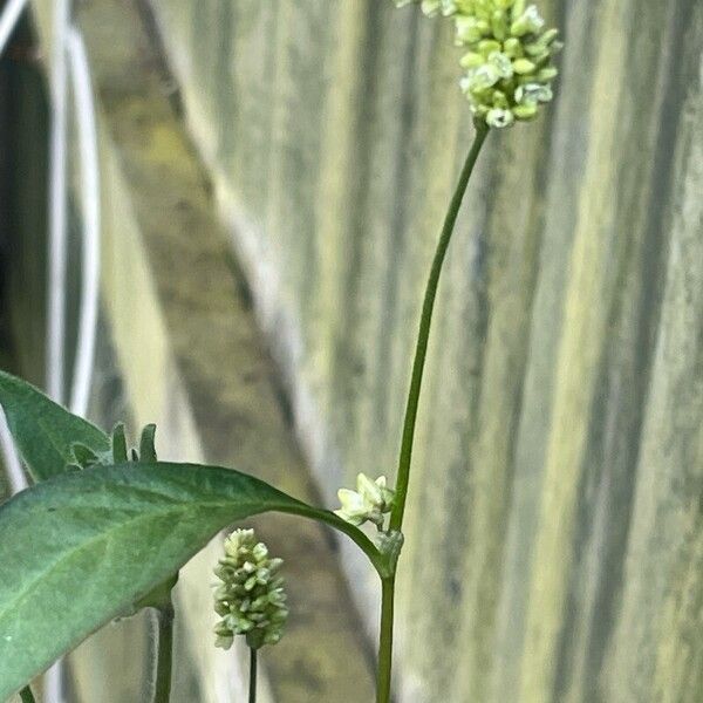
What length does the flower cluster at 248,593 have? about 0.015 m
I'm curious how wide the flower cluster at 248,593 is. about 0.008 m
Sanity check: how long is the thin stem at 425,333 really? about 0.046 m
distance the thin stem at 425,333 and the small white flower at 366,502 about 0.028 m
